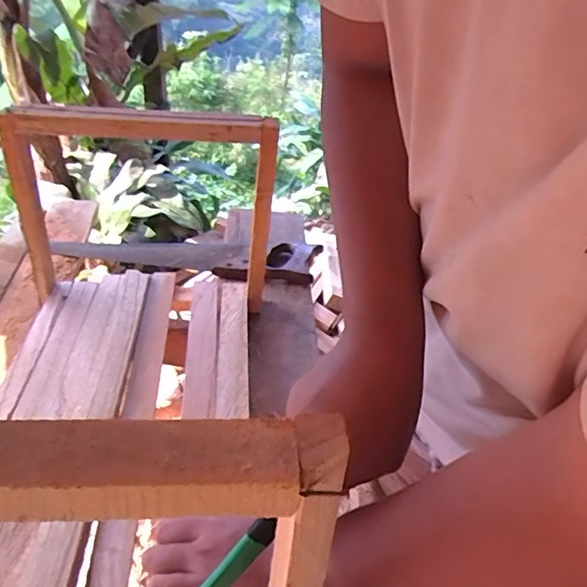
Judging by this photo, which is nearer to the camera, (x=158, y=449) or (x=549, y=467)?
(x=158, y=449)

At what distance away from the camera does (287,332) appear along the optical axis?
73.8 centimetres

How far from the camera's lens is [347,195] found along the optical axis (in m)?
0.421

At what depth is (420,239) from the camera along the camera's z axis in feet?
1.297

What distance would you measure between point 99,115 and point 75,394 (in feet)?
1.069

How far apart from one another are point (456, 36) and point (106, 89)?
5.032 feet

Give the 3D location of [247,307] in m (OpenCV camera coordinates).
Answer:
(-0.069, 0.021, 0.734)

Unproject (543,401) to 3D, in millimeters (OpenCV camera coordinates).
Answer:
(139, 60, 300)

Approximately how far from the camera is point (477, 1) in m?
0.227

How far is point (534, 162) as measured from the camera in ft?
0.755

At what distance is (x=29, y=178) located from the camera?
0.610m

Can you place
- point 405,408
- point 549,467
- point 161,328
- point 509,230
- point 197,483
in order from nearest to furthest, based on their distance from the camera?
point 197,483
point 509,230
point 549,467
point 405,408
point 161,328

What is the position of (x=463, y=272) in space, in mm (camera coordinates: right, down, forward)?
(93, -12, 286)

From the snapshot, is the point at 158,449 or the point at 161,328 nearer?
the point at 158,449

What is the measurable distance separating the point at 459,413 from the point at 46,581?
0.368 m

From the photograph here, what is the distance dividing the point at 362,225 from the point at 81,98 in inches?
63.17

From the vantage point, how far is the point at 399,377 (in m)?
0.381

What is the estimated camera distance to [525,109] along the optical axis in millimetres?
219

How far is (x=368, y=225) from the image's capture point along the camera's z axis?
413 millimetres

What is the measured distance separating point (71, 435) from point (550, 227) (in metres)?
0.218

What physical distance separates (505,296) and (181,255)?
66.3cm

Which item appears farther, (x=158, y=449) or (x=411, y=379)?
(x=411, y=379)

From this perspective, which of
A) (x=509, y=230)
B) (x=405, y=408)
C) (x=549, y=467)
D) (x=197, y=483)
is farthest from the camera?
(x=405, y=408)
